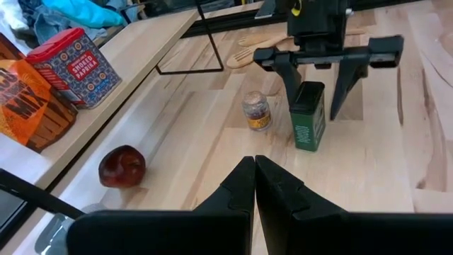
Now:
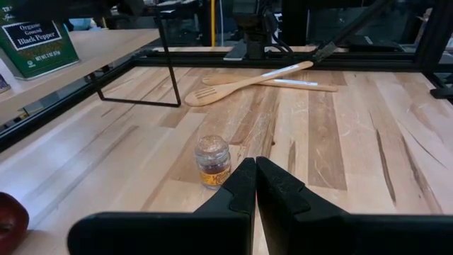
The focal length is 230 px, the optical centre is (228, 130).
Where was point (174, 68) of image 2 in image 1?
[212, 34]
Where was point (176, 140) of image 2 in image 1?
[226, 98]
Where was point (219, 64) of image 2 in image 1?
[251, 23]
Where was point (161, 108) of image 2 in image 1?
[209, 73]
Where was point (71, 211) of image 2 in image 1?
[166, 155]
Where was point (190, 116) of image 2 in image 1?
[233, 77]
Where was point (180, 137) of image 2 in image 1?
[228, 96]
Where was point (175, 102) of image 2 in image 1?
[219, 67]
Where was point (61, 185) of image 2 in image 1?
[154, 140]
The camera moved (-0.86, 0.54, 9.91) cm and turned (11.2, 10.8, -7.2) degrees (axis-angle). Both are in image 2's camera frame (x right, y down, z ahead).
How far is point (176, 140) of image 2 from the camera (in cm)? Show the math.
In image 1: (226, 98)
Lens distortion: small
Corrected for the turn = (226, 98) rotated by (-11.2, -10.8, 7.2) degrees = (183, 140)
Disparity in x = 183 − 176 = 7 px, too small to triangulate
Depth ≈ 37.2 cm
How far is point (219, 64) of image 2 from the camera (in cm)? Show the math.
In image 1: (251, 23)
Lens distortion: small
Corrected for the turn = (251, 23) rotated by (-11.2, -10.8, 7.2) degrees = (217, 75)
Disparity in y = 75 − 64 = 11 px
Pixels from centre = 75 − 130 = -55 px
Depth = (focal length × move down − pixels from centre × move ahead) / disparity = (230 × 0.54 − (-55) × 9.91) / 11 = (124.2 − (-545.05)) / 11 = 669.25 / 11 = 60.8 cm
